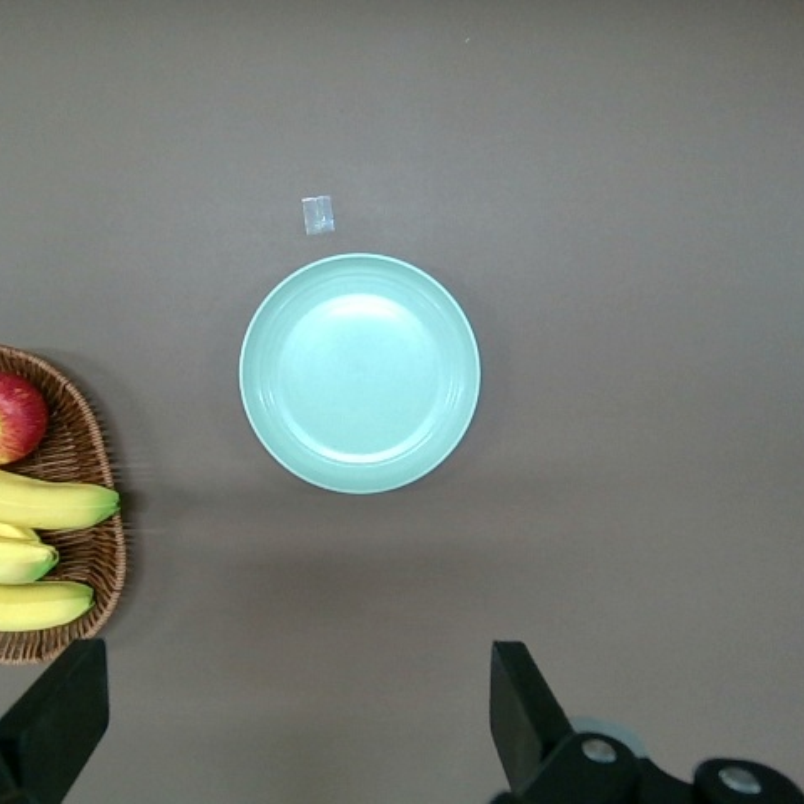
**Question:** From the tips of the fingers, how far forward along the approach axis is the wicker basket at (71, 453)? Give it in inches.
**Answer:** 15.2 inches

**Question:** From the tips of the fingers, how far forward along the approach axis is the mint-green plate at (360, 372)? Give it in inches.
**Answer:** 15.6 inches

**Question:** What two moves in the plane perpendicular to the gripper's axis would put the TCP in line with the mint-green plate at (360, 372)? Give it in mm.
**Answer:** Right: 26 millimeters, then up: 59 millimeters

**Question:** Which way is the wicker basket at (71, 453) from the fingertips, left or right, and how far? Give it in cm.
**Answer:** Left: 22.0 centimeters

